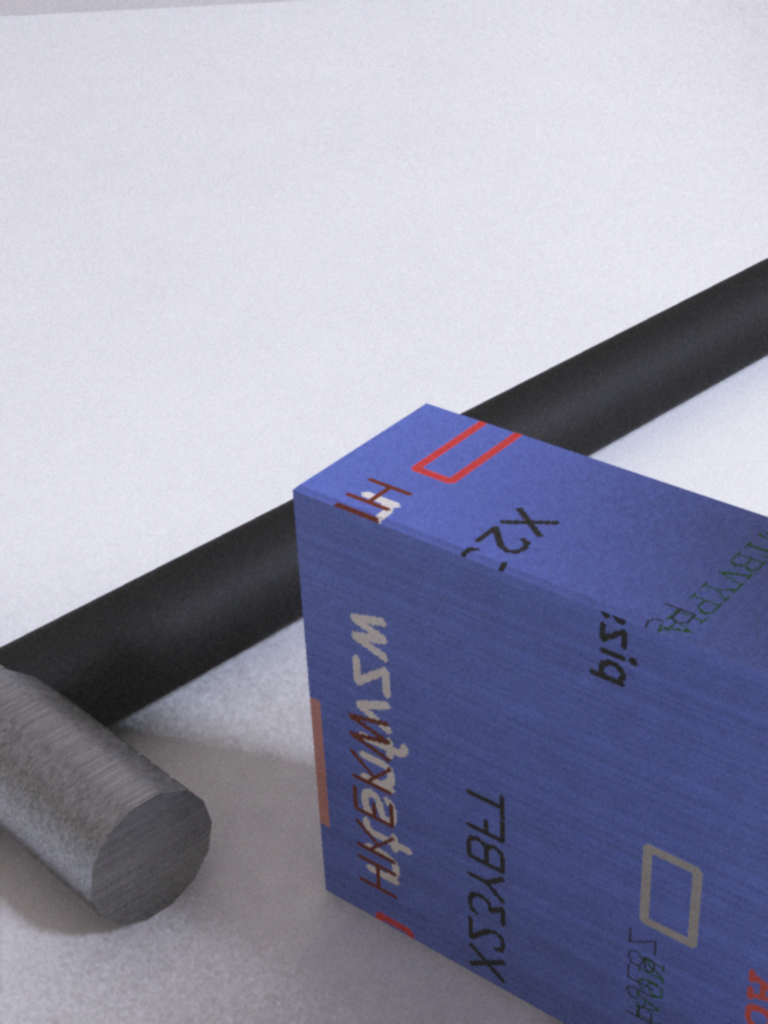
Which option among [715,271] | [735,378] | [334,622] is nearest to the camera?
[334,622]

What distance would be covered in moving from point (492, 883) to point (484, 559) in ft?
0.207

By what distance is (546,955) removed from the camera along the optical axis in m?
0.271

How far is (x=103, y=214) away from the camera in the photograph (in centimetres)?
60.2

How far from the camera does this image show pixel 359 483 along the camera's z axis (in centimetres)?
25.9

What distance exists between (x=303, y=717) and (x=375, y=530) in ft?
0.352

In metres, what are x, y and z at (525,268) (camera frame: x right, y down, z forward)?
(0.046, -0.080, 0.544)

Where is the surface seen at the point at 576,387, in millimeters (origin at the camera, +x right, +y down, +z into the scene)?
(49, -32, 420)

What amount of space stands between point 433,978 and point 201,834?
5.0cm

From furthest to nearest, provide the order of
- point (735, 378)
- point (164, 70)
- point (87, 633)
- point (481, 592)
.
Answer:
point (164, 70)
point (735, 378)
point (87, 633)
point (481, 592)

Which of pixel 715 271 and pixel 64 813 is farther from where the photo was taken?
pixel 715 271

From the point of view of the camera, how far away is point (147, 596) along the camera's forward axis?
0.346 m

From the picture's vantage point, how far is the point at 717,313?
1.488 feet

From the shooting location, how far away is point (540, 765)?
0.251 metres

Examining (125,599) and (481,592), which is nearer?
(481,592)

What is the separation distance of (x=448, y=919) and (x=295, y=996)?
0.030 meters

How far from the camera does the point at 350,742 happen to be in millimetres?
280

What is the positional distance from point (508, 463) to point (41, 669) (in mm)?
116

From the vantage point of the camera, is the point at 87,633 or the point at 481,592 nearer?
the point at 481,592

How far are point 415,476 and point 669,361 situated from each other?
0.194 metres

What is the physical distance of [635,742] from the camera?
0.236 metres

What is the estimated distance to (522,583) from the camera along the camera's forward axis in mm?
236

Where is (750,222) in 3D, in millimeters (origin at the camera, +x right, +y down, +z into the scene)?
(126, -100, 569)
